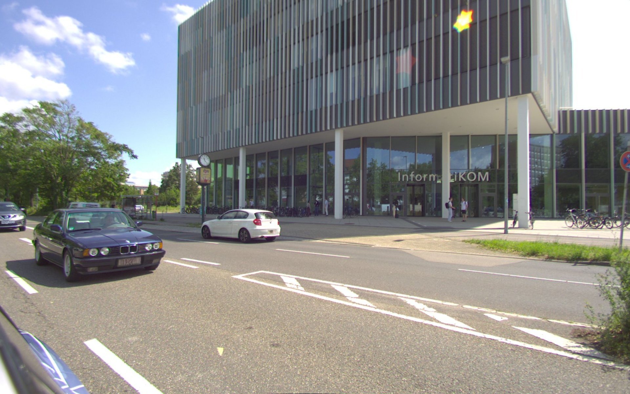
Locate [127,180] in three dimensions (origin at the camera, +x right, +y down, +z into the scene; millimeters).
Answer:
(-36112, -3008, 64658)

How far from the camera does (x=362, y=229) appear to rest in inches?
796

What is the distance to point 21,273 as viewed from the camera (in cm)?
721

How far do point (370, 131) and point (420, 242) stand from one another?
1800 centimetres

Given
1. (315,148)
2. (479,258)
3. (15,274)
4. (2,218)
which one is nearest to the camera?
(15,274)

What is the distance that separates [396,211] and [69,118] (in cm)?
4943

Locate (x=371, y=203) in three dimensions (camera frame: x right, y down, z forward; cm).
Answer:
(619, 76, 3271)

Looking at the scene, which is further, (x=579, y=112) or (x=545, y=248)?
(x=579, y=112)

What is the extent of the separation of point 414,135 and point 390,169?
3892 millimetres

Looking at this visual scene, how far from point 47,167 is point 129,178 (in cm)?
1711

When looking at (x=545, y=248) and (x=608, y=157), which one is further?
(x=608, y=157)

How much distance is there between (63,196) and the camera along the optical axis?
4776 centimetres

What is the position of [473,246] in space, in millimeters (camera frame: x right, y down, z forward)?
(6300, 1876, 12638)

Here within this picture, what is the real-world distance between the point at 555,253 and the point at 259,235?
992 cm

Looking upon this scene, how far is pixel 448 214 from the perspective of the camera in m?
25.5

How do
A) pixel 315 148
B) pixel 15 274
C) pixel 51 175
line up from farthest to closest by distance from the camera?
pixel 51 175 → pixel 315 148 → pixel 15 274

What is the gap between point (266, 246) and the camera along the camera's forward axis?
12782 mm

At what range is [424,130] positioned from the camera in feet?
97.8

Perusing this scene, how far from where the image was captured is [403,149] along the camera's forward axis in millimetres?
39235

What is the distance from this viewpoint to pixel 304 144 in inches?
1445

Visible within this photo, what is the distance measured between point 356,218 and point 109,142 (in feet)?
136

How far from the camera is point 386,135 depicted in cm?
3175
